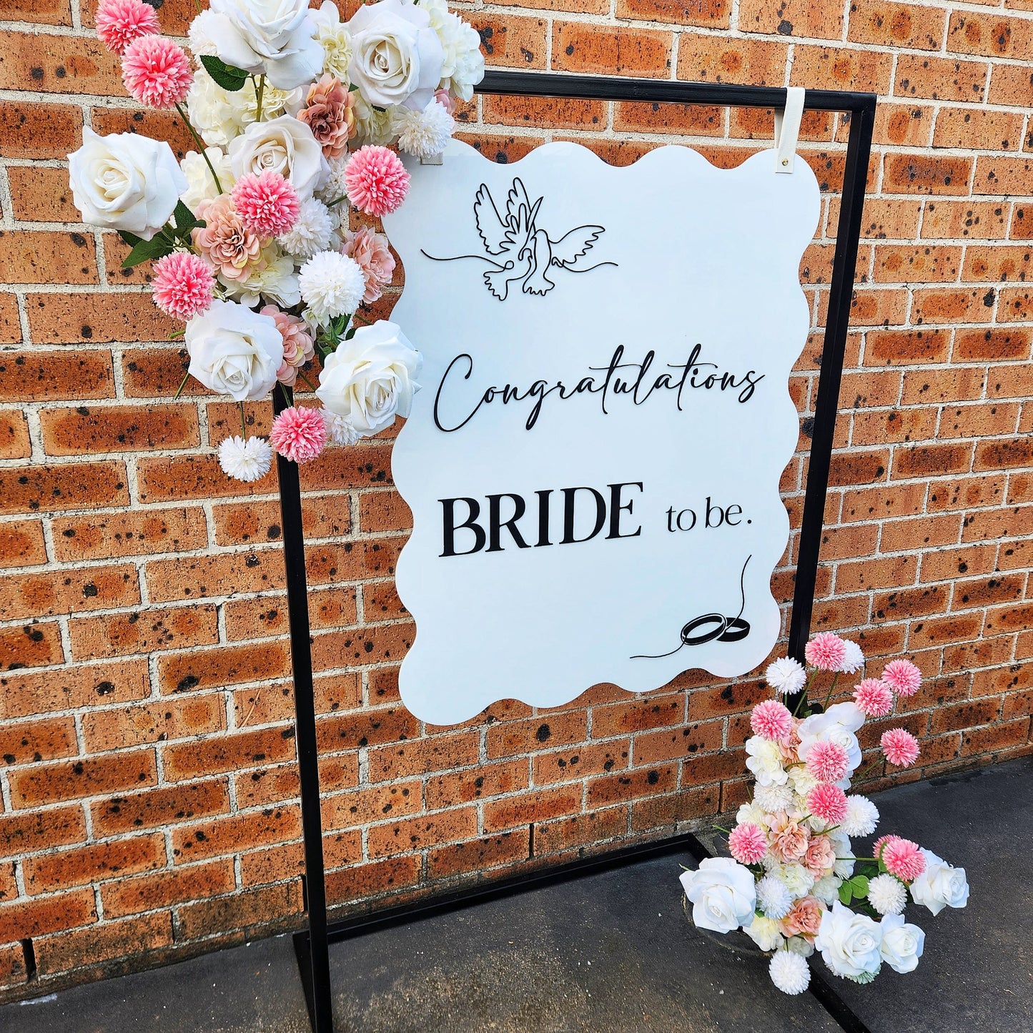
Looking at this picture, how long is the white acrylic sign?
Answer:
0.82 m
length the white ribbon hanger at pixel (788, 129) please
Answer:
0.13 m
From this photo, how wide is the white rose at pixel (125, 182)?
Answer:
0.13 m
